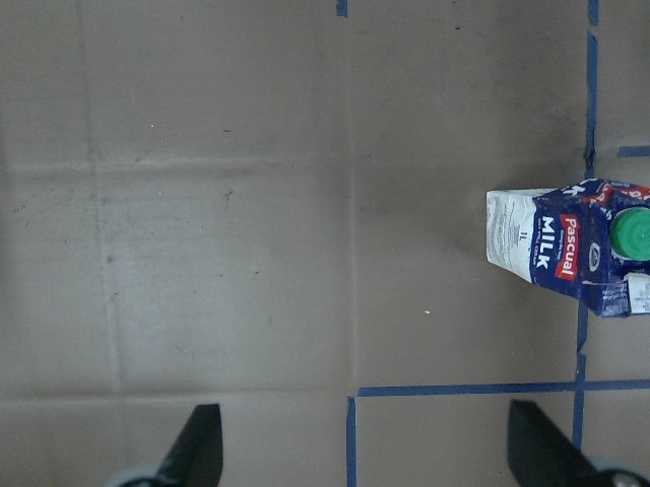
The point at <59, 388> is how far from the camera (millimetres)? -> 492mm
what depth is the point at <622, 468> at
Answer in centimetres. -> 50.0cm
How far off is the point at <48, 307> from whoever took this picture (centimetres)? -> 48.0cm
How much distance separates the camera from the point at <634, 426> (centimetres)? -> 49.2cm
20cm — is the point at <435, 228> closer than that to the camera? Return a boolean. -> false
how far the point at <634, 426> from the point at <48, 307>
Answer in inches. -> 24.4in
